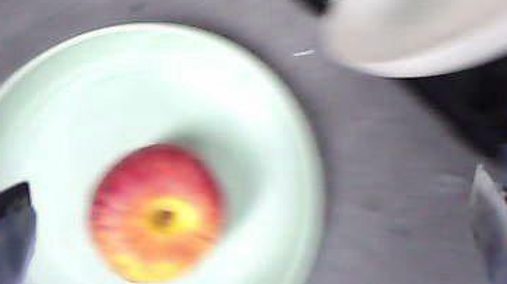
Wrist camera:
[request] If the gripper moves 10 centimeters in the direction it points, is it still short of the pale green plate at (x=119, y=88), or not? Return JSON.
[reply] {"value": true}
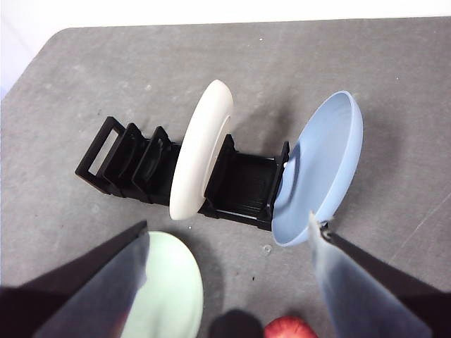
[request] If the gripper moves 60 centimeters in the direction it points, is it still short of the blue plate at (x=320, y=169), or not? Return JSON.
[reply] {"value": false}
